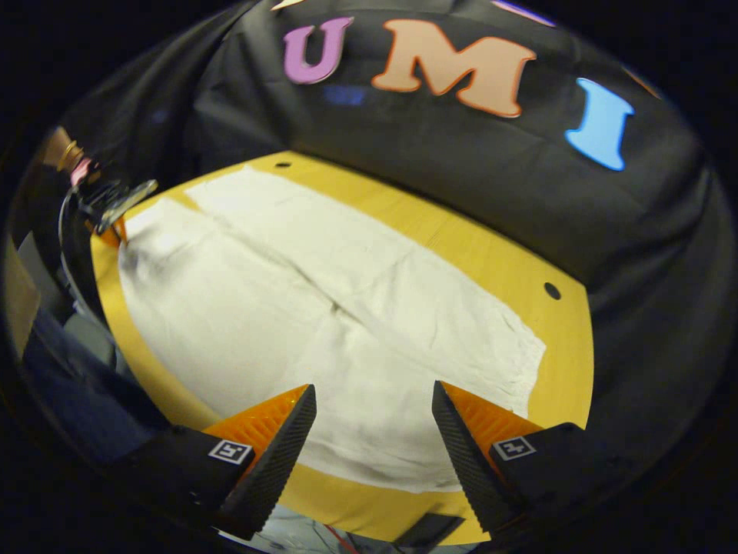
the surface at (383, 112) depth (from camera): 0.480 meters
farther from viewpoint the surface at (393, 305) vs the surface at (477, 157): The surface at (477, 157)
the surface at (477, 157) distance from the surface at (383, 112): 0.261 meters
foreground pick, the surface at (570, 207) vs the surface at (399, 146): The surface at (570, 207)
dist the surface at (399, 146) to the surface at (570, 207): 0.430 meters
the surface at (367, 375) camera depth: 0.250 meters
